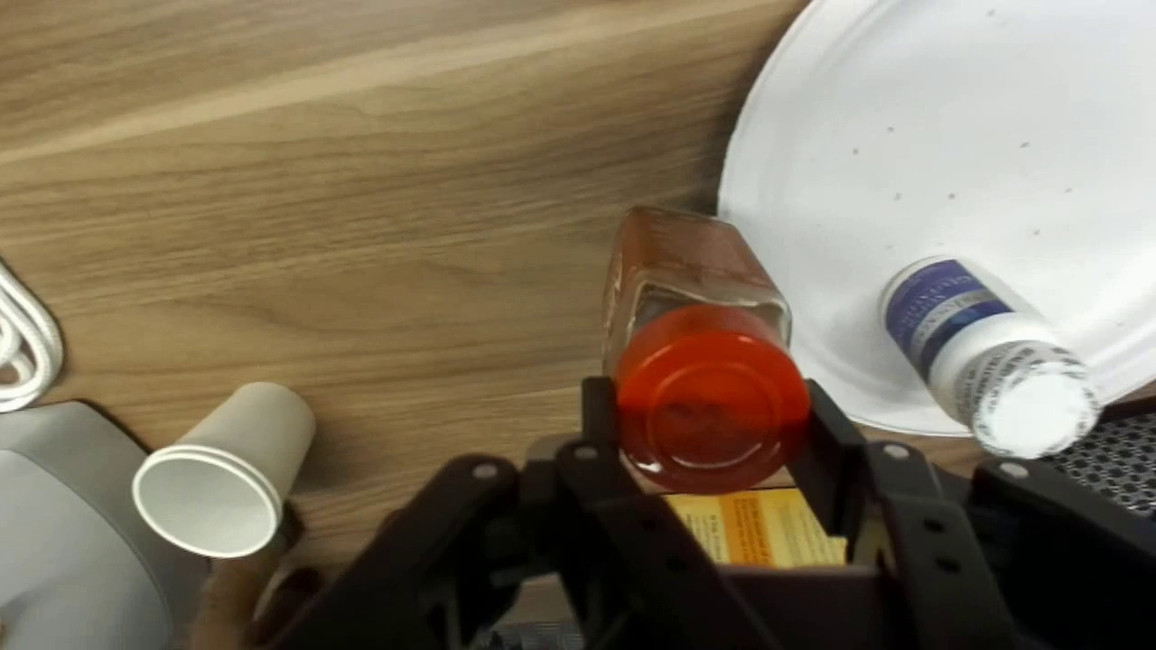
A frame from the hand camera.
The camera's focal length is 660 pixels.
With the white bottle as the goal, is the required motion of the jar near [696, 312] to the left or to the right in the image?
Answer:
right
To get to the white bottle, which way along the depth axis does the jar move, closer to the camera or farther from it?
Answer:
farther
